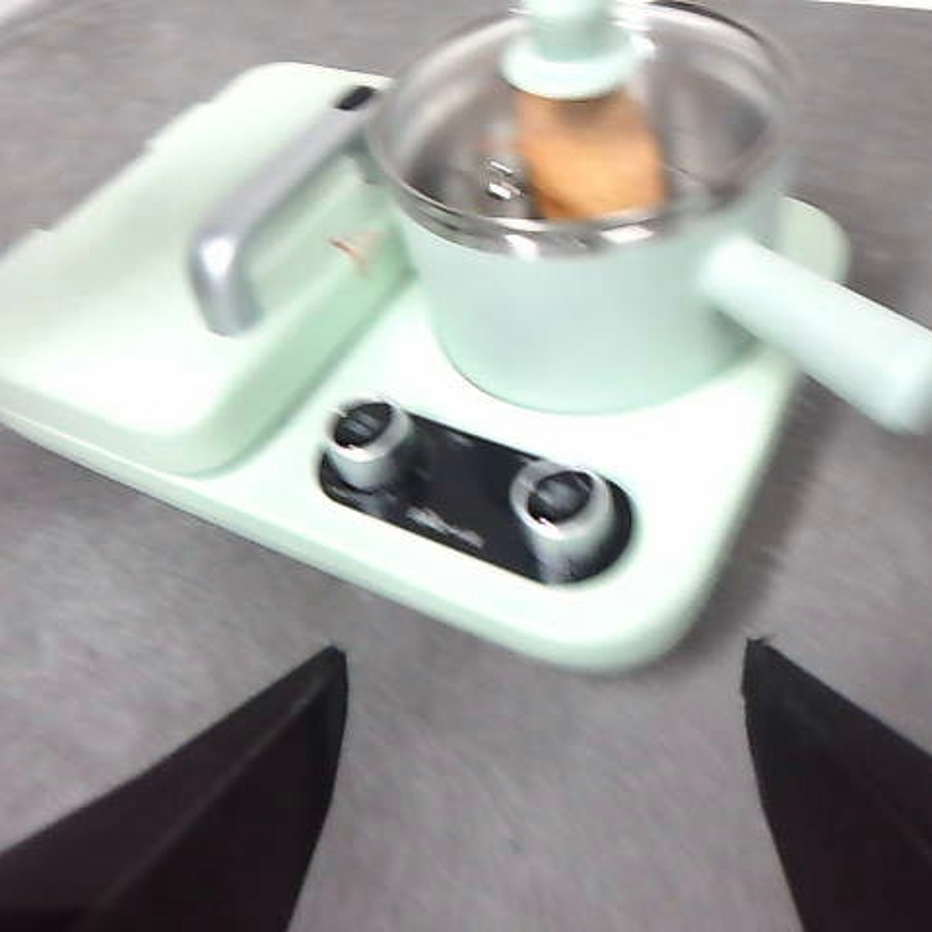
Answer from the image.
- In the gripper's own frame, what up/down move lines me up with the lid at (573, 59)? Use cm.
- up: 9.2 cm
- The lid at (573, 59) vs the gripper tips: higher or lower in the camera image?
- higher
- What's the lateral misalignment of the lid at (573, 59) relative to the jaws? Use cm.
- right: 1.1 cm
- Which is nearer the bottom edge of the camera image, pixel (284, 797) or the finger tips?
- pixel (284, 797)
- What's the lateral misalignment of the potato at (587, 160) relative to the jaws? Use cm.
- right: 1.7 cm
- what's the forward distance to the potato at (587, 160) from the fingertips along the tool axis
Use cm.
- about 23.8 cm
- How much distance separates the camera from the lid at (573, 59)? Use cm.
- about 30.1 cm
